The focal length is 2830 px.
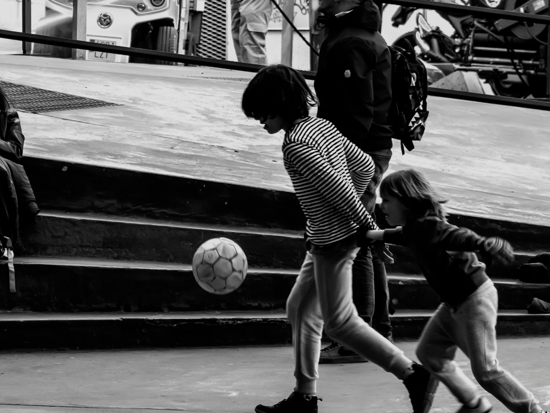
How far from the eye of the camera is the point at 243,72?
2734cm

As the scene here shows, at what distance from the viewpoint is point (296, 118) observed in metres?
11.7

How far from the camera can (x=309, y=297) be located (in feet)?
39.0

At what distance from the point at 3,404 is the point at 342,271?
5.19 feet

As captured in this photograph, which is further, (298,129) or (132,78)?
(132,78)

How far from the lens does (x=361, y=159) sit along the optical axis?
12621 mm

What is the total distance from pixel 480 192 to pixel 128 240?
124 inches

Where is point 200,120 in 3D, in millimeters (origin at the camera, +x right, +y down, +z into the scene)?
(-558, -646, 21270)

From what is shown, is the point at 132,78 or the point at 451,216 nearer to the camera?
the point at 451,216

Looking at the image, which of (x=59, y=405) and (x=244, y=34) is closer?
(x=59, y=405)

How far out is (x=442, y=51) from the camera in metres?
37.7

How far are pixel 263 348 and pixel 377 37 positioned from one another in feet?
6.69

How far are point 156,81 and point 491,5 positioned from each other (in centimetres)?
1396

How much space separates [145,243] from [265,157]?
136 inches

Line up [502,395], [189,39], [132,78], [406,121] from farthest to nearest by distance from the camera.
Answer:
[189,39], [132,78], [406,121], [502,395]

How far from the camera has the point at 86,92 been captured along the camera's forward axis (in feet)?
74.7

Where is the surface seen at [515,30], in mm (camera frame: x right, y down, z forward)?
(3063, -2237, 36106)

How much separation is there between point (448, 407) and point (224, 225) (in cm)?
424

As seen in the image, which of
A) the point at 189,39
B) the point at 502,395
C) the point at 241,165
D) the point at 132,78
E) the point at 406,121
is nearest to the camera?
the point at 502,395

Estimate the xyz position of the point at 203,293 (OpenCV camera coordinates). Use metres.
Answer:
(-0.38, 0.46, 15.21)

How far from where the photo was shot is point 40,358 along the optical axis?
1412cm

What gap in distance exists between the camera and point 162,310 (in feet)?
49.8

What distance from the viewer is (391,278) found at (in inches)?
623
